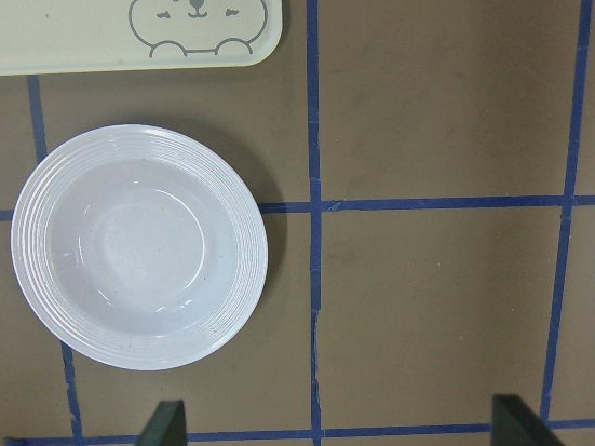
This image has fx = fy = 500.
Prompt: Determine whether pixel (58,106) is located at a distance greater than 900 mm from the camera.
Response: No

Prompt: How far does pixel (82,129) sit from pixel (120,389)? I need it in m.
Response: 0.259 m

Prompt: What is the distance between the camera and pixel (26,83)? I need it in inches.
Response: Around 17.2 in.

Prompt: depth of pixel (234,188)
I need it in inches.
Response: Around 16.9 in.

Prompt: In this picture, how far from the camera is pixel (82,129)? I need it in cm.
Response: Around 44.7 cm.

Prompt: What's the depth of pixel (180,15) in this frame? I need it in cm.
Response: About 42.4 cm.

